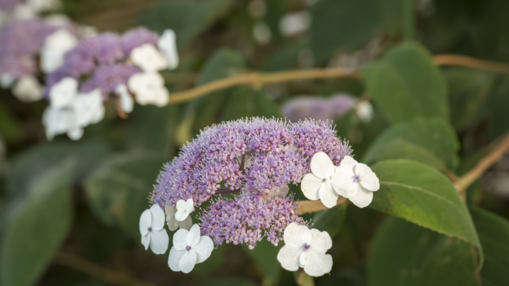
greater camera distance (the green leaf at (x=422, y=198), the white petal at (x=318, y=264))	green leaf
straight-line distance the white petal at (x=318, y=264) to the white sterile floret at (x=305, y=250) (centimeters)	0.9
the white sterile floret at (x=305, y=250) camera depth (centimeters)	34.2
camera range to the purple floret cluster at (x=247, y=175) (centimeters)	36.1
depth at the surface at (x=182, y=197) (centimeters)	36.2
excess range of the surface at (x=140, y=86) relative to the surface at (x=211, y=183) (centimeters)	19.0
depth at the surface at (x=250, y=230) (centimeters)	34.7
